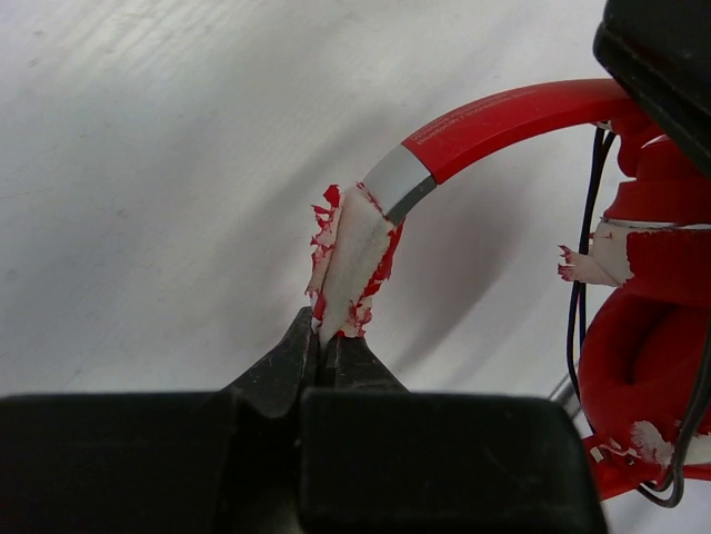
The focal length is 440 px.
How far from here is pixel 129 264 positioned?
164mm

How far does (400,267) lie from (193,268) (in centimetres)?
9.9

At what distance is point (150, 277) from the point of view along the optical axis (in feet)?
0.553

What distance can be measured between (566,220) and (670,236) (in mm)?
148

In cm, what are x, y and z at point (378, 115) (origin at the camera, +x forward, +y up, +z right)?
(18.8, 6.7, 1.3)

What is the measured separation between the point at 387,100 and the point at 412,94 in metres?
0.013

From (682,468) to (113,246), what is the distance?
8.29 inches

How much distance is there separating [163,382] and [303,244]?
0.084 meters

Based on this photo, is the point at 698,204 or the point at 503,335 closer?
the point at 698,204

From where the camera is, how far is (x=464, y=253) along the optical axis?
23.6 cm

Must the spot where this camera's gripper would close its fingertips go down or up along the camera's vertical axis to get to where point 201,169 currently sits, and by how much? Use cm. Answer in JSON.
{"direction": "up", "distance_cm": 5.5}

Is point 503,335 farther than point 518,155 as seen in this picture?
Yes

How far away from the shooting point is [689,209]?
120mm

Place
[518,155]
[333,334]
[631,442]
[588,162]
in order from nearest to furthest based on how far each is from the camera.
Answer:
[333,334] < [631,442] < [518,155] < [588,162]

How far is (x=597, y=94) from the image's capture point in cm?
10.8

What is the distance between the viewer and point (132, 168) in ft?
0.505

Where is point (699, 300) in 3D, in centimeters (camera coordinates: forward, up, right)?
(11.9, -0.8, 9.7)

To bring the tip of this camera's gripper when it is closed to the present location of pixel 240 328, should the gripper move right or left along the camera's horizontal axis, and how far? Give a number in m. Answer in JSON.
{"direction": "left", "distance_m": 0.042}

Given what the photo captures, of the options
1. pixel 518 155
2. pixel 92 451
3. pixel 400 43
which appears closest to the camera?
pixel 92 451

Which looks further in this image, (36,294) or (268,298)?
(268,298)

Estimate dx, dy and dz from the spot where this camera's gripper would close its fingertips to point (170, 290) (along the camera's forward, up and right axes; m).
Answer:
(0.025, 0.009, -0.065)

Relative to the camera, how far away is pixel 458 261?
23.6 cm

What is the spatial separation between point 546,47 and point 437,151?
15.7 cm

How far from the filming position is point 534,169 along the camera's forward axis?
238mm

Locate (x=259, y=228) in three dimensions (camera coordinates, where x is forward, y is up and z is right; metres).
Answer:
(0.182, 0.018, -0.036)

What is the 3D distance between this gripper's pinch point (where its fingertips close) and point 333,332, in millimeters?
35

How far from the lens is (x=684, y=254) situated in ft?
0.391
